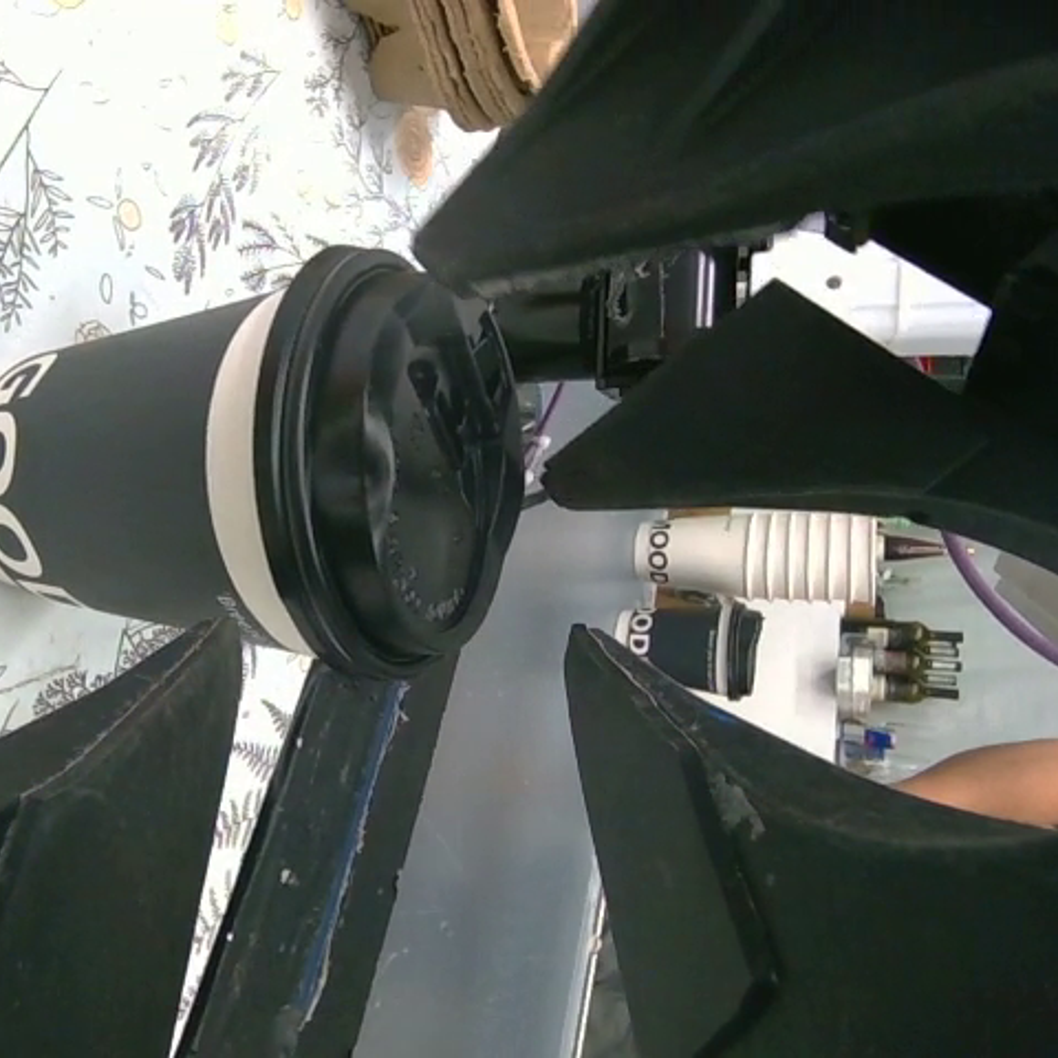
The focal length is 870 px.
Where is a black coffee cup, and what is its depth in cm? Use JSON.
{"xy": [287, 461], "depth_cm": 14.4}
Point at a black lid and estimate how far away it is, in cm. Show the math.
Location: (386, 395)
Edges: (389, 254), (389, 675)
Size in pixels = 675 - 254 = 421 px
Physical size: about 8.2 cm
Distance = focal length * physical size / size in pixels = 870 * 8.2 / 421 = 16.9 cm
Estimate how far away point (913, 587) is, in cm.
254.0
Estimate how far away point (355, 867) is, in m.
0.389
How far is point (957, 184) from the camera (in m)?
0.103
